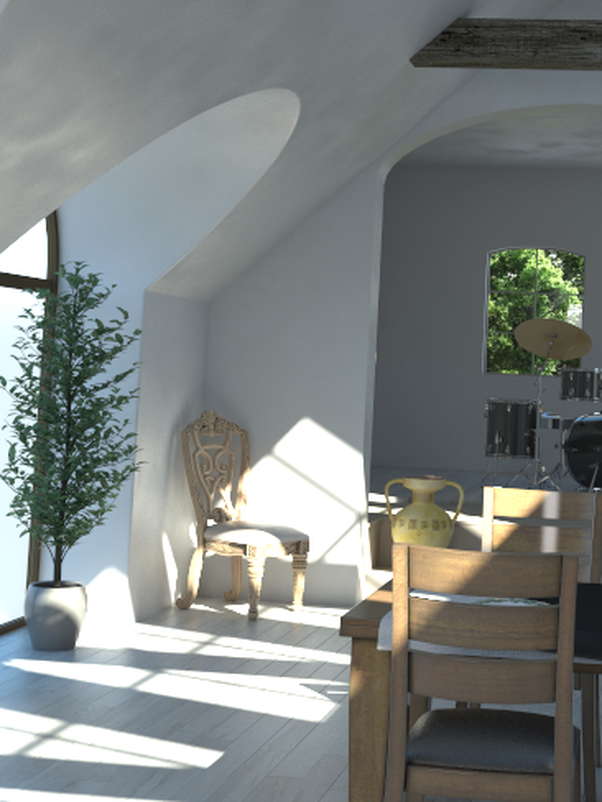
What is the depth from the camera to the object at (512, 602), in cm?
430.1
